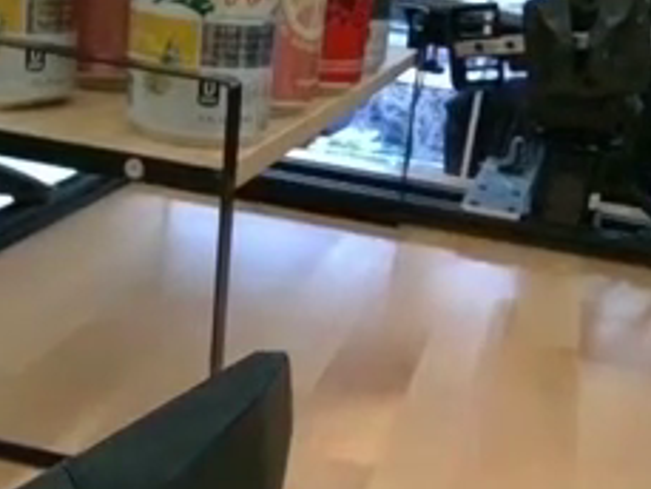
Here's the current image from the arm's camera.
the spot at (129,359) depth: 20 inches
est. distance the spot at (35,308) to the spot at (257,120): 10 inches
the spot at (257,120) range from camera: 15 inches
